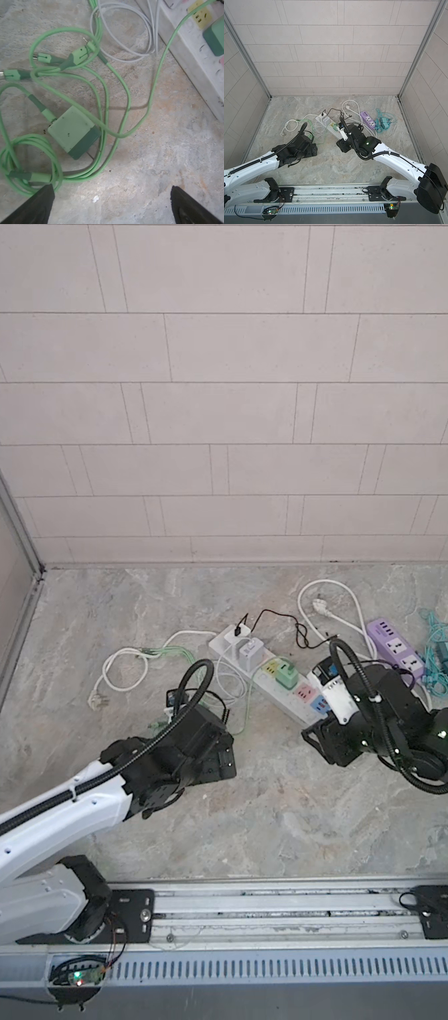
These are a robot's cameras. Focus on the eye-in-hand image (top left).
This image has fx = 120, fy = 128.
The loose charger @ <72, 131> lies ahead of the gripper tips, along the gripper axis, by 2 in.
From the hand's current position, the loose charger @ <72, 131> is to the left.
